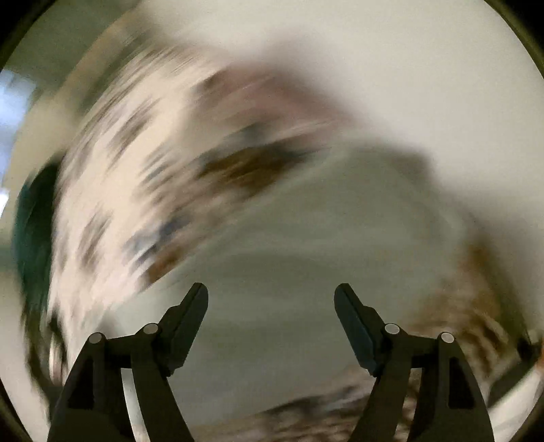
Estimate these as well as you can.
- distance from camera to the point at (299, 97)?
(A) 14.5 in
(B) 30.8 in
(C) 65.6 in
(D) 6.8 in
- D
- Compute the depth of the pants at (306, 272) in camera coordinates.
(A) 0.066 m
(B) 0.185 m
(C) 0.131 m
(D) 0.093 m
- C
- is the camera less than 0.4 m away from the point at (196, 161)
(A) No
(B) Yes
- B
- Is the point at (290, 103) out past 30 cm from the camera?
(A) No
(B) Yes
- A
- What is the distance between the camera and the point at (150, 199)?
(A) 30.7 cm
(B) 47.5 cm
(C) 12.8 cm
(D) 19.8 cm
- D
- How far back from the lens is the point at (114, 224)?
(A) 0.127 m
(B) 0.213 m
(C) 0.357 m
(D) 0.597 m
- B
